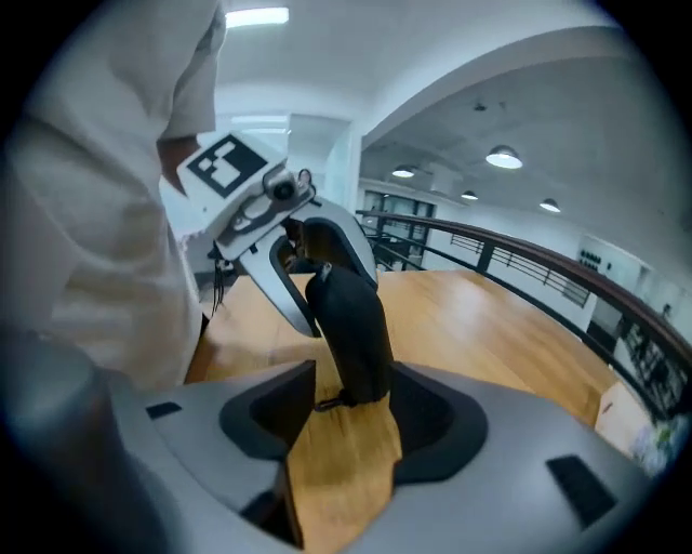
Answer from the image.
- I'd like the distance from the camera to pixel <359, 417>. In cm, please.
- Approx. 15.8 cm.
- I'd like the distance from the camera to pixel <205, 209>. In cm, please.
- Approx. 9.1 cm.
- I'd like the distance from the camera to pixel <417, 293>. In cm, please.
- Approx. 44.4 cm.
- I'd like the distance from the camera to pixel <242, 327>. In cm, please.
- Approx. 26.4 cm.
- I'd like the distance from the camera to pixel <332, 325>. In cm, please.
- Approx. 12.5 cm.
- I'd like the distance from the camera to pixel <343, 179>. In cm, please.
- Approx. 233.4 cm.
